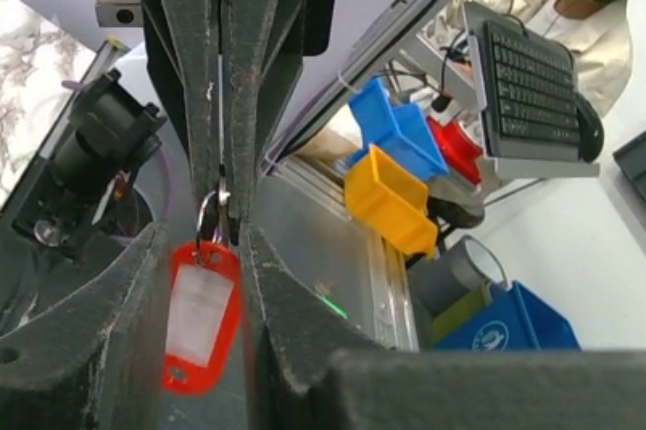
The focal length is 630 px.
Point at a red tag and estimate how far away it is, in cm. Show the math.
Location: (207, 279)
Endpoints: (197, 393), (209, 242)
Size in pixels = √((209 - 197)² + (393 - 242)²) = 151 px
True size ≈ 3.4 cm
Depth = focal length · true size / size in pixels = 630 · 3.4 / 151 = 14.2 cm
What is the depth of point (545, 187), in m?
2.853
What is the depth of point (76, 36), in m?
0.904
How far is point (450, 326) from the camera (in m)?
2.574
